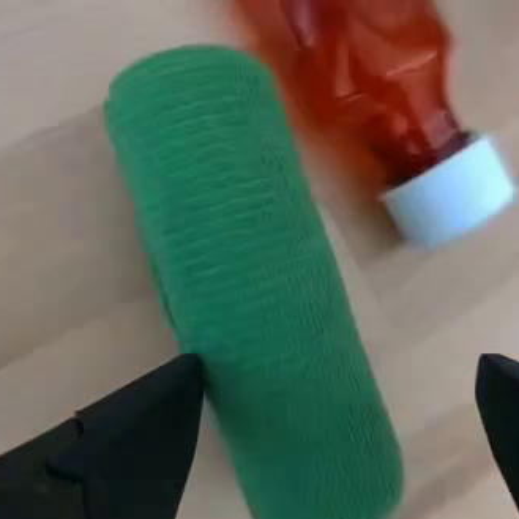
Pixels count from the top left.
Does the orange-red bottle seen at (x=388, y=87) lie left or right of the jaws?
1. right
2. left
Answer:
1
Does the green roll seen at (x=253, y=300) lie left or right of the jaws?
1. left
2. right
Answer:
1
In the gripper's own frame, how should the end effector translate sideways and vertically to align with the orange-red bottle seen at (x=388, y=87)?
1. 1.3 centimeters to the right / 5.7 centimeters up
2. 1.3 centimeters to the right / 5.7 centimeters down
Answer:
1
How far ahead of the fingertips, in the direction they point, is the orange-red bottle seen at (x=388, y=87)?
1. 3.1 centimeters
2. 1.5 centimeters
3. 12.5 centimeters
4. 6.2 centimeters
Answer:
1
